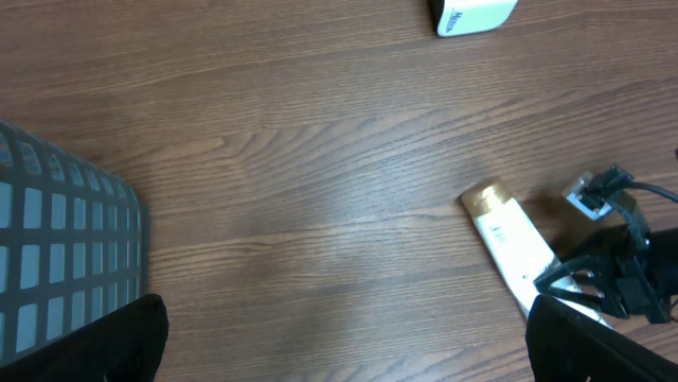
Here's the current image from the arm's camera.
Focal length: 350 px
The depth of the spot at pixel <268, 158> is 16.1 in.
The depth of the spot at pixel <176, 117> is 16.3 in.
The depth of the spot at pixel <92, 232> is 10.8 in.
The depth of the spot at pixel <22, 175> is 7.9 in.
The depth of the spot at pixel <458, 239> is 15.8 in.
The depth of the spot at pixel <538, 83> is 16.9 in.
